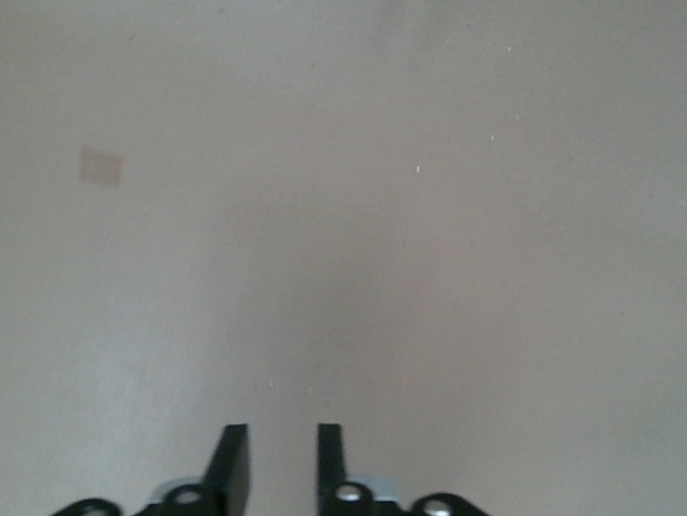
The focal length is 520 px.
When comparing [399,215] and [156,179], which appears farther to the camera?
[399,215]

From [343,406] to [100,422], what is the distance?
0.700ft

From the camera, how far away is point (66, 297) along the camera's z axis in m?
0.401

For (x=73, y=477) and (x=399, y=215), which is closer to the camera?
(x=399, y=215)

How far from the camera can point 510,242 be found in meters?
0.446

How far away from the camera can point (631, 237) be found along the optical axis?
18.20 inches

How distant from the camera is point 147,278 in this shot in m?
0.407

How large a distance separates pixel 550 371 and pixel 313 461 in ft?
0.774

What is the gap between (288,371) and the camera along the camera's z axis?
0.451 meters

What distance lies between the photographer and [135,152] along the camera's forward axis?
1.232ft

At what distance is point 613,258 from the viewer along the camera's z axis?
1.529ft

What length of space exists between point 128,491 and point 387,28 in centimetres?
45.2

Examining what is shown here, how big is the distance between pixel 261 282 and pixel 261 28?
0.628 feet

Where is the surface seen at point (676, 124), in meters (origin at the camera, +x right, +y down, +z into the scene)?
(0.271, -0.109, 0.436)

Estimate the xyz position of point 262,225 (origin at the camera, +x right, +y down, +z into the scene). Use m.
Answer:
(-0.064, -0.026, 0.408)

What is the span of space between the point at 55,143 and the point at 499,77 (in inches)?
13.12

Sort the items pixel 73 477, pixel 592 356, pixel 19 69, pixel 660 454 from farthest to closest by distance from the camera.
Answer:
pixel 660 454 > pixel 592 356 > pixel 73 477 > pixel 19 69

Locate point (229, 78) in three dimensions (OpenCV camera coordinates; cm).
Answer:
(-8.3, -12.9, 37.1)

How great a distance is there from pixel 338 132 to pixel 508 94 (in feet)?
0.444

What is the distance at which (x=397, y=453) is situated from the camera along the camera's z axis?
496 millimetres

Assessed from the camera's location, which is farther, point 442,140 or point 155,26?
point 442,140

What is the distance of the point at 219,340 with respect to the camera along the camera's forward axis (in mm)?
432

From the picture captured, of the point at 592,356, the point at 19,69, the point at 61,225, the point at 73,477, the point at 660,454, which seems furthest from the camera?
the point at 660,454
